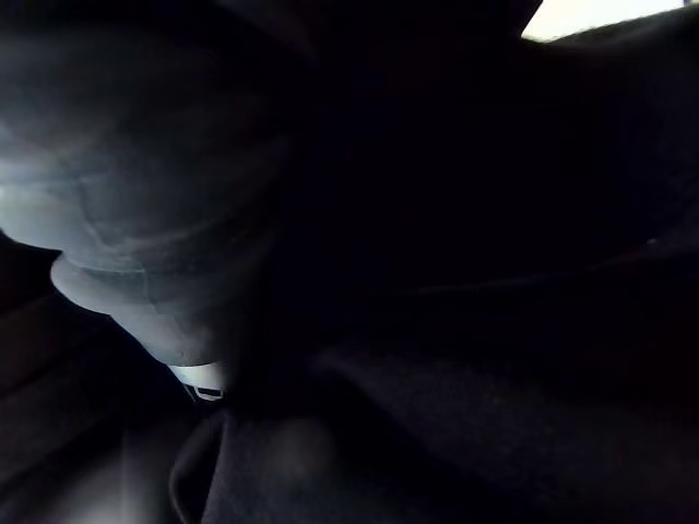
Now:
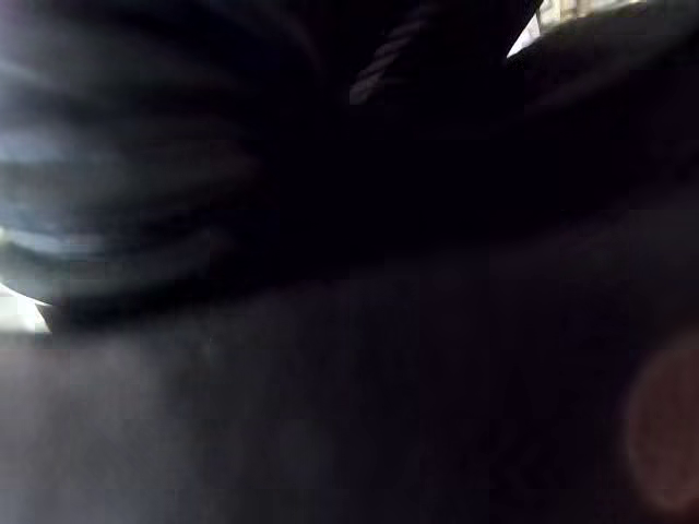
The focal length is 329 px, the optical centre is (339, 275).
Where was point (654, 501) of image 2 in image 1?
on the gripper
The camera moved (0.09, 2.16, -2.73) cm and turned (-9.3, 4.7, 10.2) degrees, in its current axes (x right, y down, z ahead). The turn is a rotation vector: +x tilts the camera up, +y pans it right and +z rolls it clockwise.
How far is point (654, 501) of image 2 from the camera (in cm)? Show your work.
In image 1: it moves with the camera, so can't triangulate
Estimated depth ≈ 3.1 cm
